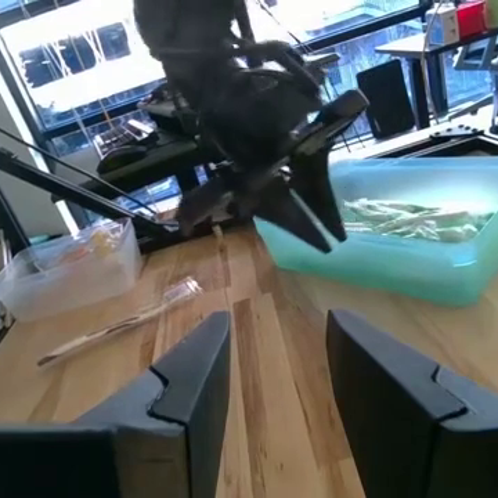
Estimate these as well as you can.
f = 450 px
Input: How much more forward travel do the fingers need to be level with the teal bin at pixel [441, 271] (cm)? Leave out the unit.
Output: 24.7
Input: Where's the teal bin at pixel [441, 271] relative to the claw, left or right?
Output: right
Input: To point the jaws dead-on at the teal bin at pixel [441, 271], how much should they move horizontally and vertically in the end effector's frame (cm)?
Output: 15.4 right, then 9.3 down
